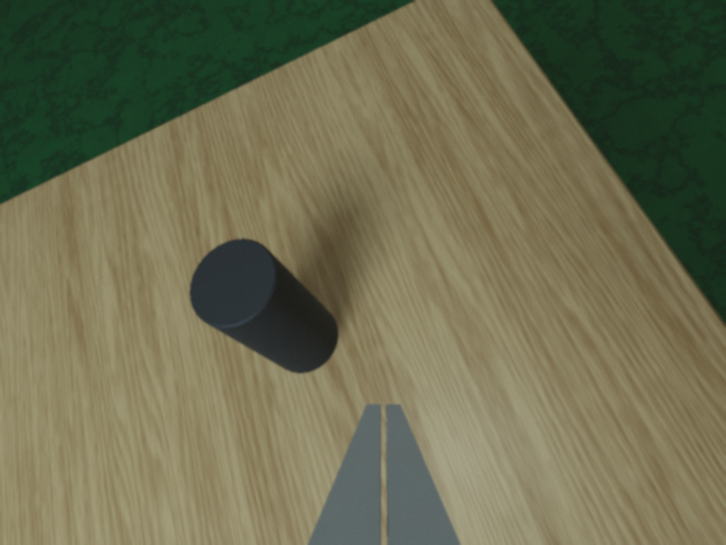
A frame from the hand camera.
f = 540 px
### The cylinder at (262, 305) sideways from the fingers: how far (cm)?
left 4.8

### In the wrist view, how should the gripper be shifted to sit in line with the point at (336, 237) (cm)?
left 2.8; up 0.4

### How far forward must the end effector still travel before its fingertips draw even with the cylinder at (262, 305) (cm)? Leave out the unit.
9.8

